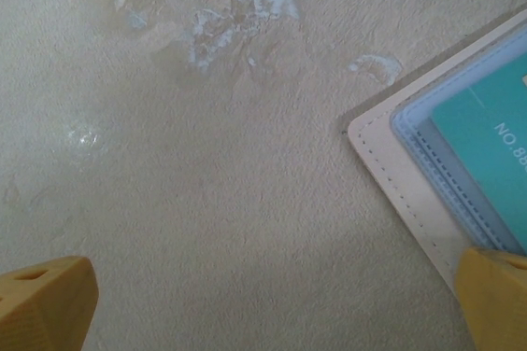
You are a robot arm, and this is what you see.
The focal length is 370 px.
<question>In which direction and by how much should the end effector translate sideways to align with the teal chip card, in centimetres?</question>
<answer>right 6.0 cm</answer>
